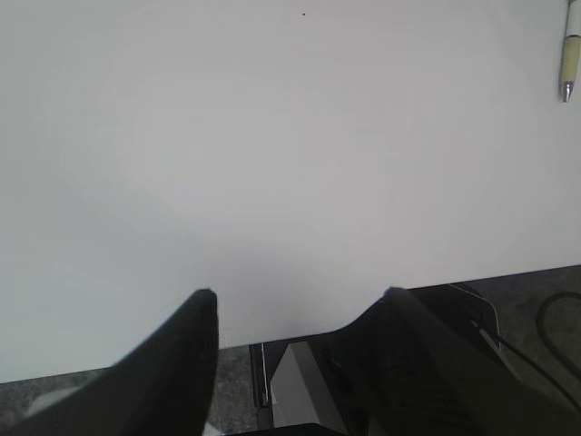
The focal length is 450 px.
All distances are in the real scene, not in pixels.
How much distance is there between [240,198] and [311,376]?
2.093 ft

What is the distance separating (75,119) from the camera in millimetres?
331

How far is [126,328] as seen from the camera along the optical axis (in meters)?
0.333

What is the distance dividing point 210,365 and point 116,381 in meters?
0.036

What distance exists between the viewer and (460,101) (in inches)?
14.35

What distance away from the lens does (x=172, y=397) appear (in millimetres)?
80

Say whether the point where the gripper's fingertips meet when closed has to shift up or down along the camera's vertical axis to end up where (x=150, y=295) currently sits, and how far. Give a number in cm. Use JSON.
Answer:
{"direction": "down", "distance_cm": 3.7}

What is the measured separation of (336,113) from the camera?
13.92 inches

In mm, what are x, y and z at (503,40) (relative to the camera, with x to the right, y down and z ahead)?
(173, -133, 368)

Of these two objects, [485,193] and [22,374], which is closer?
[22,374]

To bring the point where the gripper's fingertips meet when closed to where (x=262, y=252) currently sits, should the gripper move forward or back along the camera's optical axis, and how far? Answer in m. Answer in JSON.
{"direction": "forward", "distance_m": 0.225}

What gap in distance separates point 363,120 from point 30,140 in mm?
250

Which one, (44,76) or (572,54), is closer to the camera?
(44,76)

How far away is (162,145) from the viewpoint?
1.109ft

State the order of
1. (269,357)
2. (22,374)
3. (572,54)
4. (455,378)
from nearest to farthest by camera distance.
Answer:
1. (455,378)
2. (22,374)
3. (572,54)
4. (269,357)

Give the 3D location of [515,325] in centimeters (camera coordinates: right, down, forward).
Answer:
(68.1, 37.2, 136.9)

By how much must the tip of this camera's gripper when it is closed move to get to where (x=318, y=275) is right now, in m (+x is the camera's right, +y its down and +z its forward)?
(0.019, 0.025, 0.230)

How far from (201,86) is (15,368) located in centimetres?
24.6

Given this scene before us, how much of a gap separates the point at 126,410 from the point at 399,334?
0.060m

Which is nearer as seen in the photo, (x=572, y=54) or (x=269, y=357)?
(x=572, y=54)

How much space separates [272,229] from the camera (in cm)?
34.7

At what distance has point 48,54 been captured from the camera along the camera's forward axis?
1.082ft

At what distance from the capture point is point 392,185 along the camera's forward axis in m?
0.358

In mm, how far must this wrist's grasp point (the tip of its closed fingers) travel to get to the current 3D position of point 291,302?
232

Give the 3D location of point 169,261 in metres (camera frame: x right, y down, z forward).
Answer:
(-0.092, 0.044, 0.337)

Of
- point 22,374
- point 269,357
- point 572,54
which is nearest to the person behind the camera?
point 22,374

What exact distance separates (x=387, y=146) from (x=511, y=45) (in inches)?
5.25
